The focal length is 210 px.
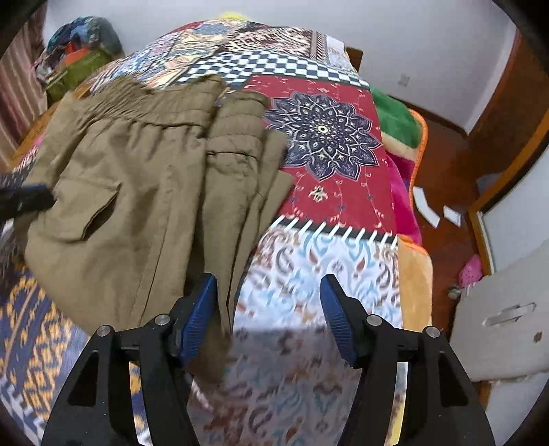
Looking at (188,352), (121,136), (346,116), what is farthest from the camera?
(346,116)

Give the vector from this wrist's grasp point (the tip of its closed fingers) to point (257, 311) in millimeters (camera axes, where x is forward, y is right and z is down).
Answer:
(-23, -7, 8)

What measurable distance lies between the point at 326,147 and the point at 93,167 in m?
0.192

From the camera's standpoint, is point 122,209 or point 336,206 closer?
point 122,209

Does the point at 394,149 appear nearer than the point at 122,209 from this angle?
No

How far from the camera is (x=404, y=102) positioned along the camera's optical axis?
1204 millimetres

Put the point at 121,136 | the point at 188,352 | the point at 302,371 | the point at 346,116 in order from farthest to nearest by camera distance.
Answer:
1. the point at 346,116
2. the point at 121,136
3. the point at 302,371
4. the point at 188,352

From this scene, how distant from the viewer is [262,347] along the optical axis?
0.095 meters

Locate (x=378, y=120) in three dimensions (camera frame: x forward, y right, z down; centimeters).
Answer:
(19.9, 12.7, -12.5)

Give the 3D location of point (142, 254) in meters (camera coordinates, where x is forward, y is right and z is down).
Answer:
(0.104, -0.072, 0.015)

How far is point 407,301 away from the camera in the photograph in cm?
12.8

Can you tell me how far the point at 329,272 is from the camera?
0.398 feet

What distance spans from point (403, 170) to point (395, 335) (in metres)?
0.245

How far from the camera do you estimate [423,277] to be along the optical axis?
0.153m

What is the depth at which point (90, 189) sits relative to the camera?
10.2cm

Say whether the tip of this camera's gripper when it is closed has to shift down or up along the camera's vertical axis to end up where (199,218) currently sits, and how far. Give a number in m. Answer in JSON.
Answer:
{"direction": "up", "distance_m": 0.042}

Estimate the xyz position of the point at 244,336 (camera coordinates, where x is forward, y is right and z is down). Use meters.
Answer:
(0.099, -0.013, 0.056)

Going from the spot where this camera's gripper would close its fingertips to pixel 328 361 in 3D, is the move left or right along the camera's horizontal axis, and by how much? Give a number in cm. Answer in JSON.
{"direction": "right", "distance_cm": 2.9}

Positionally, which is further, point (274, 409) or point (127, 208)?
point (127, 208)

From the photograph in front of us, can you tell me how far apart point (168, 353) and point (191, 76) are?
295 mm

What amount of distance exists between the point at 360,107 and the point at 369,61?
1.409 m

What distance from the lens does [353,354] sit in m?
0.062

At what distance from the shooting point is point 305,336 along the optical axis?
9.9 cm

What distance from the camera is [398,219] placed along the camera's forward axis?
0.187m

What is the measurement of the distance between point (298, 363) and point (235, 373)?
0.105ft

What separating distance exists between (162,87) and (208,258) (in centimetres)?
22.7

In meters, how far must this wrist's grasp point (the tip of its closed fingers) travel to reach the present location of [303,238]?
0.037
